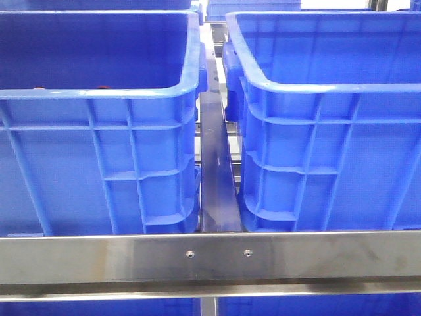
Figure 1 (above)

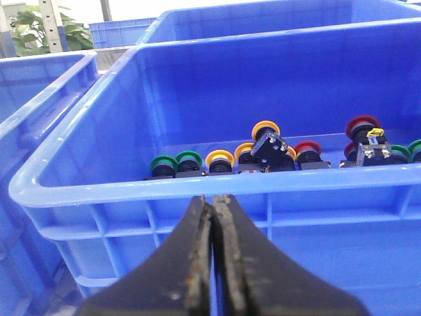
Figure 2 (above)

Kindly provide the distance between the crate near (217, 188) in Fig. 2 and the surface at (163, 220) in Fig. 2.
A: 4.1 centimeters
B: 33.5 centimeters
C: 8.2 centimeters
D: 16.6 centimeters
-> A: 4.1 centimeters
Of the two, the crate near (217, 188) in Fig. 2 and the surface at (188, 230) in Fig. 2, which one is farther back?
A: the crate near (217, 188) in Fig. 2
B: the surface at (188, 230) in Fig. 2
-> A: the crate near (217, 188) in Fig. 2
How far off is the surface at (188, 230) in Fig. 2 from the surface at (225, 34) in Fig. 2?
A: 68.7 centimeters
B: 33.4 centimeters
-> A: 68.7 centimeters
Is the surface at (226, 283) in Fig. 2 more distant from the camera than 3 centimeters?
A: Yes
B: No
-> A: Yes
